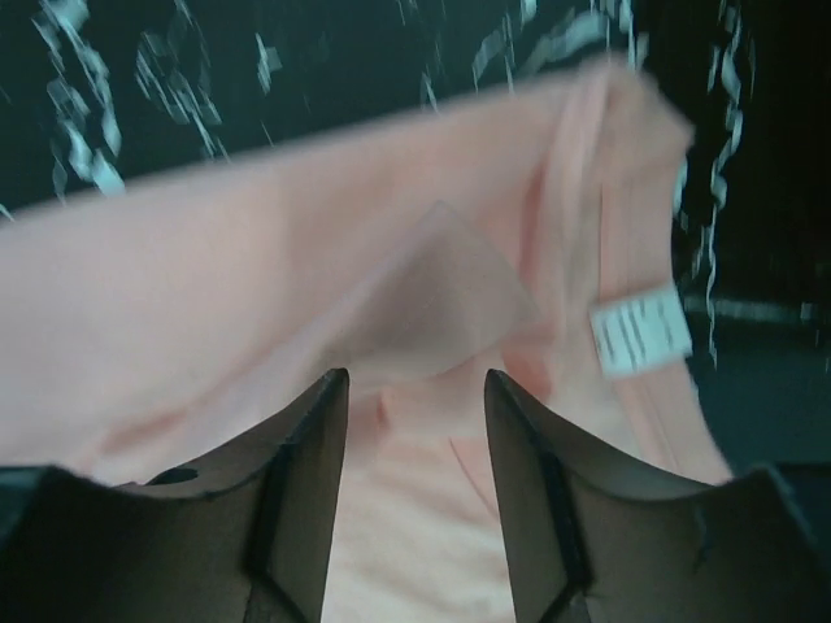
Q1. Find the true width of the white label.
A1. 3.3 centimetres

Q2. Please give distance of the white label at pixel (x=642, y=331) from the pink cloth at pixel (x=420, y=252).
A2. 8.8 centimetres

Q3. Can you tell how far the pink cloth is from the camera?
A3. 18.8 centimetres

